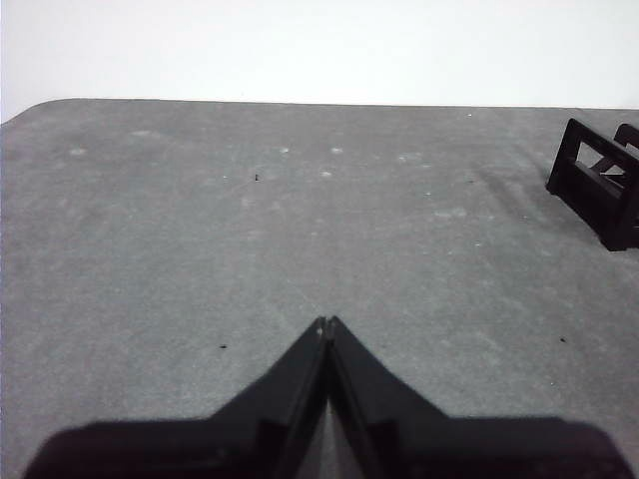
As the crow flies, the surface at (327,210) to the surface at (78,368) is 24 centimetres.
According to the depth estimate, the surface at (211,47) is 67 centimetres from the camera.
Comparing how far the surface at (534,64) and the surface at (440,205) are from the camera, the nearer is the surface at (440,205).
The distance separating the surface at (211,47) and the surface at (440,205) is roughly 44 centimetres.
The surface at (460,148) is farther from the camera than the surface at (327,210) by 15 centimetres.
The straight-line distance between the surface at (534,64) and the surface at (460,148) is 26 centimetres.
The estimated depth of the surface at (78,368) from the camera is 26 centimetres.
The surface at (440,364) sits 28 centimetres from the camera.
